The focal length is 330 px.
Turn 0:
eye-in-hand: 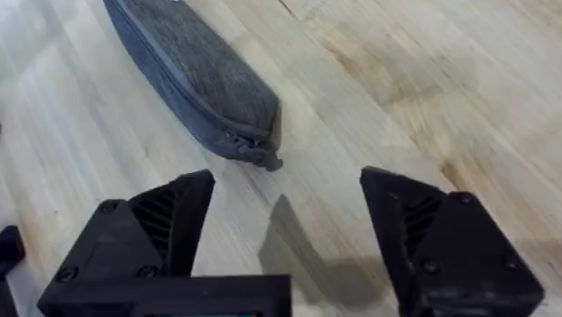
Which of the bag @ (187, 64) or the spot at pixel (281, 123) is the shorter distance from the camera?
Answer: The bag @ (187, 64)
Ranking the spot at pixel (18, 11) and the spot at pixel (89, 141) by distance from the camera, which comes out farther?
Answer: The spot at pixel (18, 11)
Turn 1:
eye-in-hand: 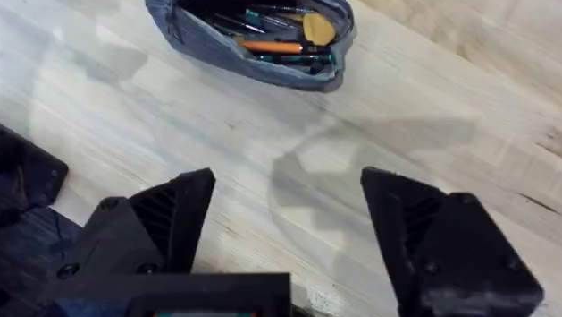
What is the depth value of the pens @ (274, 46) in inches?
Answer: Approx. 14 inches
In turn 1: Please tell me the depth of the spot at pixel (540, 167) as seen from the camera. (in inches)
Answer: Approx. 15 inches
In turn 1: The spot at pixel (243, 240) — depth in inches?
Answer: Approx. 18 inches
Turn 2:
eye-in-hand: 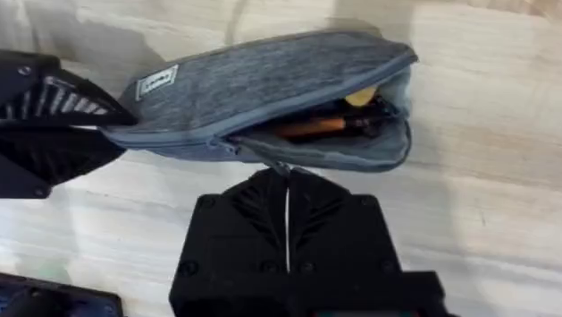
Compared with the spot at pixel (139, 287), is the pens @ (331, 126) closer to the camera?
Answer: Yes
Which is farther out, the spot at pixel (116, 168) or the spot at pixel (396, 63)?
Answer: The spot at pixel (116, 168)
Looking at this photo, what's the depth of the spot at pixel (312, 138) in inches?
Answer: Approx. 10 inches
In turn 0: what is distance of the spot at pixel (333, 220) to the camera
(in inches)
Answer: Approx. 11 inches
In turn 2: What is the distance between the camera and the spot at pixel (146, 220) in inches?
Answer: Approx. 14 inches
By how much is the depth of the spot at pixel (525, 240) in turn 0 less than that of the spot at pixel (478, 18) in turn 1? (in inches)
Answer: 6 inches
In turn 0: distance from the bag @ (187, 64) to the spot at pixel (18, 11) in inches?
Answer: Approx. 16 inches
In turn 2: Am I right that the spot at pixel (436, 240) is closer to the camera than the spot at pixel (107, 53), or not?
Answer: No
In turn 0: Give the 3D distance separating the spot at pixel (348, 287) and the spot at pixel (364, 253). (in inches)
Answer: Approx. 1 inch
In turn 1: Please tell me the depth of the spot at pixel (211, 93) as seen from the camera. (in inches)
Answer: Approx. 17 inches
